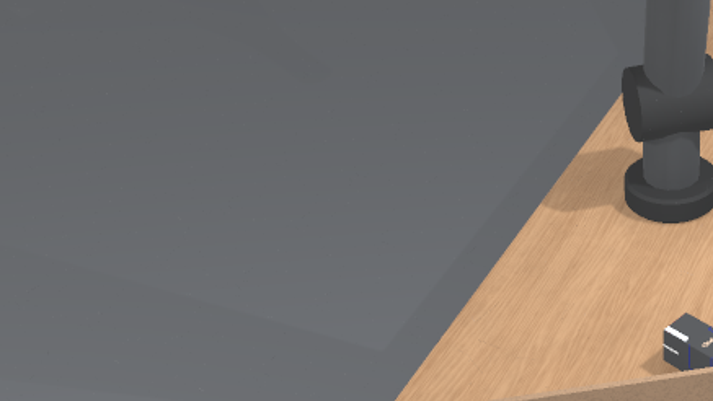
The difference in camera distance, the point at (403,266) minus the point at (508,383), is 1.19 meters.
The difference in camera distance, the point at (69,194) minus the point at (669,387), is 1.91 meters.
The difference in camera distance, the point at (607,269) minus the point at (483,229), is -1.14 meters.
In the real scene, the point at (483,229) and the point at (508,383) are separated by 1.27 meters, point to point.
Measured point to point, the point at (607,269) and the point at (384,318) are 0.99 meters apart.
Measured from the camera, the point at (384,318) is 2.06 meters away.
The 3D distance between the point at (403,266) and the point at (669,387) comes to 1.40 meters.
